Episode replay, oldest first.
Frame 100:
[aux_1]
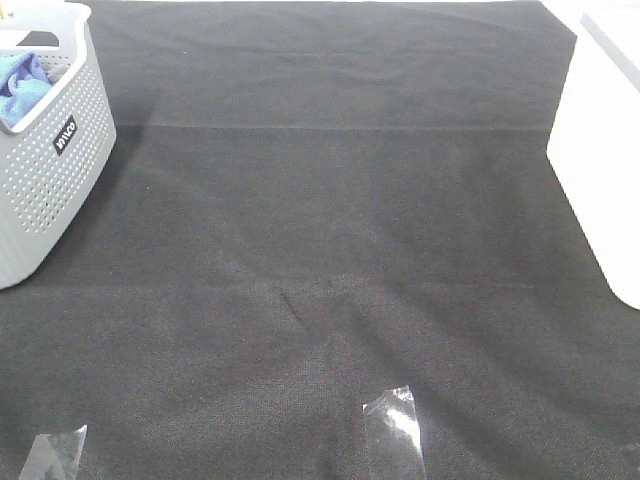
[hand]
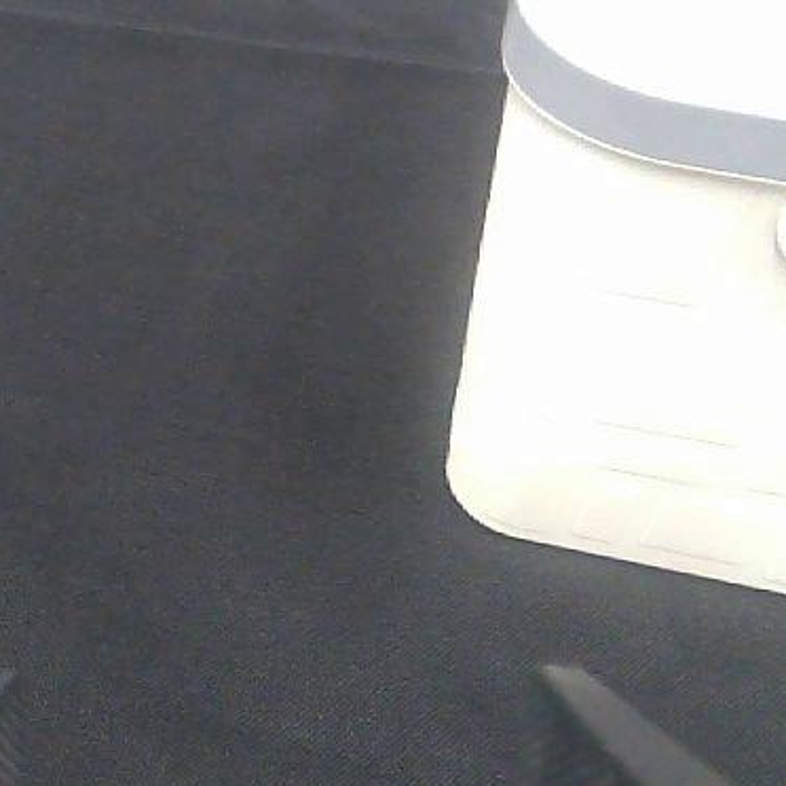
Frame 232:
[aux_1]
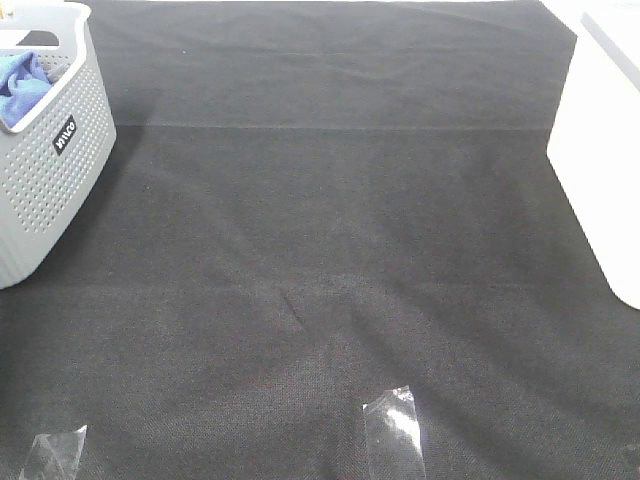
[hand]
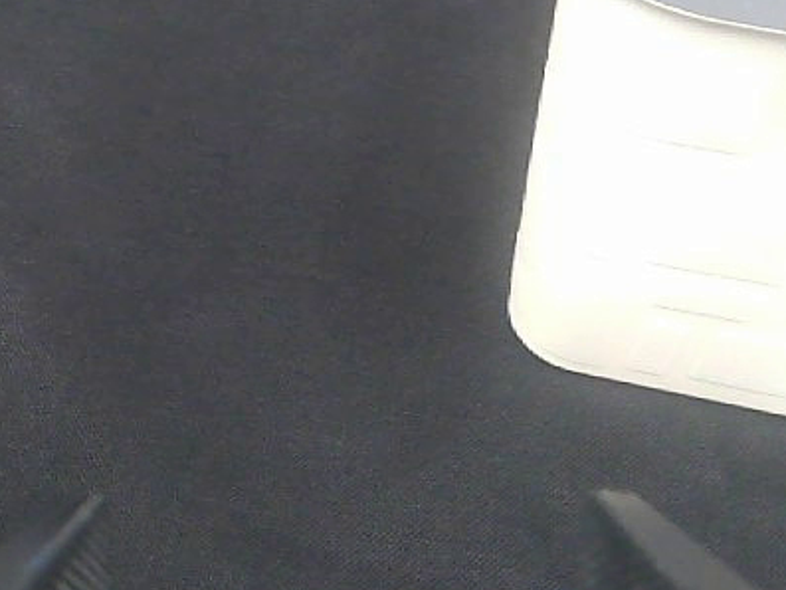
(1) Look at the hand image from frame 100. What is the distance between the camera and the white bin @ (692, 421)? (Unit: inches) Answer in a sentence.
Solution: The camera is separated from the white bin @ (692, 421) by 14.1 inches.
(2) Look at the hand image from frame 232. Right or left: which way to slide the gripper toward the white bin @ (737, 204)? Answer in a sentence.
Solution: To bring the tool in line with the white bin @ (737, 204), nudge it right.
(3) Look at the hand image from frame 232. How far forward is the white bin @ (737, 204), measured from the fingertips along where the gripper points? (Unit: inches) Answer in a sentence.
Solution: The white bin @ (737, 204) lies ahead of the gripper tips, along the gripper axis, by 8.8 inches.
